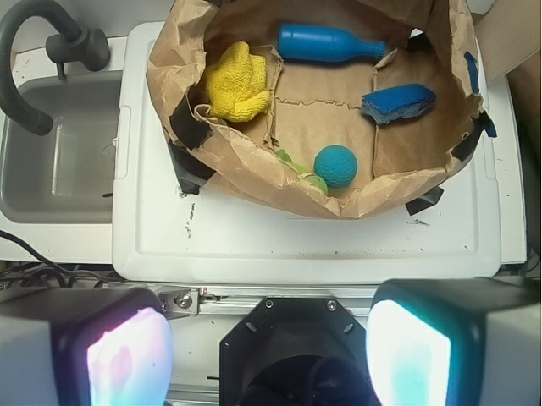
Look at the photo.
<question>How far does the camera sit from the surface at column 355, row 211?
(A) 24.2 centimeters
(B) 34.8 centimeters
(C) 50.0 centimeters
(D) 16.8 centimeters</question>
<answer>(D) 16.8 centimeters</answer>
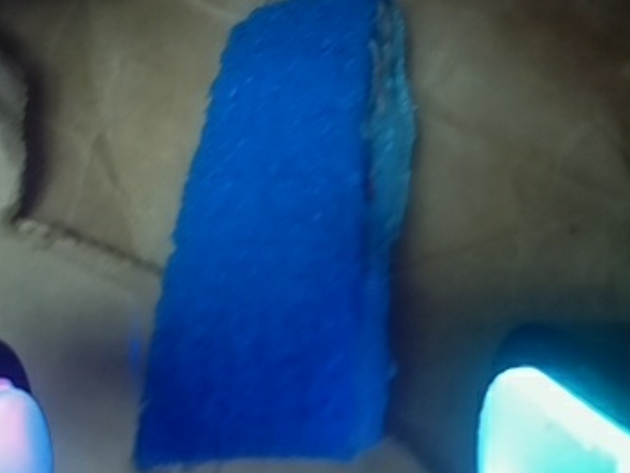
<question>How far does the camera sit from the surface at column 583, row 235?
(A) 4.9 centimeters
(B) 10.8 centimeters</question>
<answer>(B) 10.8 centimeters</answer>
